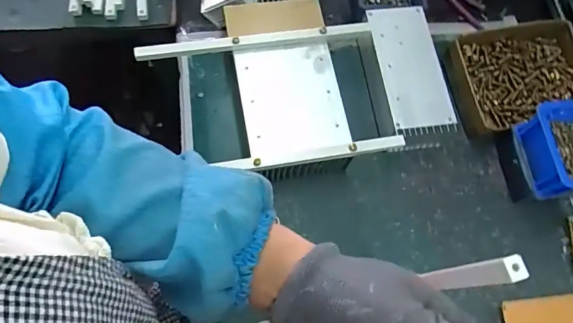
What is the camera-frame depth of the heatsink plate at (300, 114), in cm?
52.7
